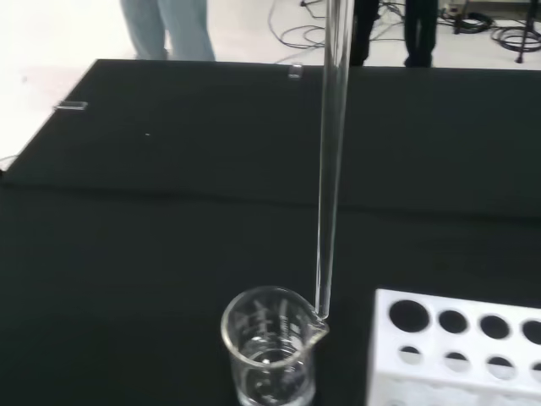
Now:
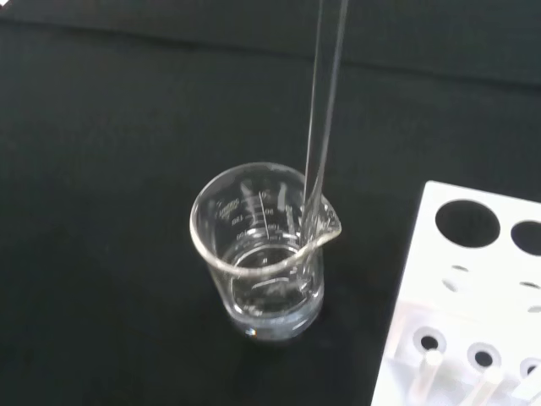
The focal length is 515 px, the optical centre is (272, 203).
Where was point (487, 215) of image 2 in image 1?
[421, 309]
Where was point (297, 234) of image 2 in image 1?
[291, 338]
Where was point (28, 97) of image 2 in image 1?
[47, 248]
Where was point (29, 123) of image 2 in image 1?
[52, 269]
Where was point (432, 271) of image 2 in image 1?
[392, 351]
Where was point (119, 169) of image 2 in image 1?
[135, 300]
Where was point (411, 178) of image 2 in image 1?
[364, 287]
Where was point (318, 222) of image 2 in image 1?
[310, 325]
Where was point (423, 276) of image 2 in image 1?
[387, 355]
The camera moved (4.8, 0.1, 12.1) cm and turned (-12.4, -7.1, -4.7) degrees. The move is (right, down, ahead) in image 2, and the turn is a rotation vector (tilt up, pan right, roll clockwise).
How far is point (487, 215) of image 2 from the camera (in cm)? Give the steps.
Same point in image 1: (421, 309)
Lens distortion: small
With the camera's turn undone = (421, 309) rotated by (12.4, 7.1, 4.7) degrees = (484, 213)
Parallax in x = 484 − 487 = -3 px, too small to triangulate
Depth ≈ 26.2 cm
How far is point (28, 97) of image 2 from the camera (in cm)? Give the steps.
Same point in image 1: (47, 248)
Lens distortion: small
With the camera's turn undone = (47, 248) rotated by (12.4, 7.1, 4.7) degrees = (120, 121)
Parallax in x = 120 − 28 = 92 px
Pixels from centre = 120 − 272 = -152 px
Depth = (focal length × move right − pixels from centre × move ahead) ÷ parallax = (515 × 4.8 − (-152) × 12.1) ÷ 92 = (2472 − (-1839.2)) ÷ 92 = 4311.2 ÷ 92 = 46.9 cm
